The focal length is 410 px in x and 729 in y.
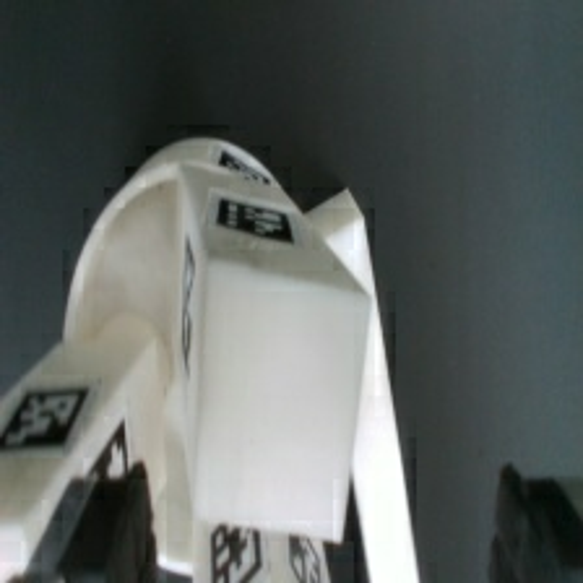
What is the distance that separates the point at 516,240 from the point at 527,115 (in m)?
0.031

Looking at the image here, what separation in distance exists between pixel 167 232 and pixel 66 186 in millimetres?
44

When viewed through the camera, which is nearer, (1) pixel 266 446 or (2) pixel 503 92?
(1) pixel 266 446

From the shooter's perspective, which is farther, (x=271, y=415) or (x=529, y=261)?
(x=529, y=261)

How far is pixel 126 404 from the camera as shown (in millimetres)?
133

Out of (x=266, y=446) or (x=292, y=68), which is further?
(x=292, y=68)

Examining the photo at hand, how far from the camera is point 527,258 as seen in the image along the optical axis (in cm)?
18.8

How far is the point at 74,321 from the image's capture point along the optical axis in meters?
0.149

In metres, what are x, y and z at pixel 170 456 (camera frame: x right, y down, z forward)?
(-0.049, 0.037, 0.160)

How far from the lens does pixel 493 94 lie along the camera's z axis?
0.568 ft

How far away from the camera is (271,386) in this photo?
3.31 inches

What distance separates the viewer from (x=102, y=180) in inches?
6.58

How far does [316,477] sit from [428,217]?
11.5 cm

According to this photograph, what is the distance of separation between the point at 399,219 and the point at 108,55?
0.124 m

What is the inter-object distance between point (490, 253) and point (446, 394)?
0.042m

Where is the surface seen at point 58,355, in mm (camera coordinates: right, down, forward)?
(-83, 13, 144)

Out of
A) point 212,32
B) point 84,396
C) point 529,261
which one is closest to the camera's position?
point 84,396

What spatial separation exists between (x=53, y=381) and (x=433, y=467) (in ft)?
0.547

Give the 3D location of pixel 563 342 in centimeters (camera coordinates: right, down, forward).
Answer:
(12.8, 1.5, 19.7)

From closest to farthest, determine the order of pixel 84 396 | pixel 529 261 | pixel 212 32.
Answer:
pixel 84 396
pixel 212 32
pixel 529 261

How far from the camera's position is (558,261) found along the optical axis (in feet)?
0.621

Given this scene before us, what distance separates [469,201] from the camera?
7.13 inches

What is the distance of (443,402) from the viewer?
0.652ft
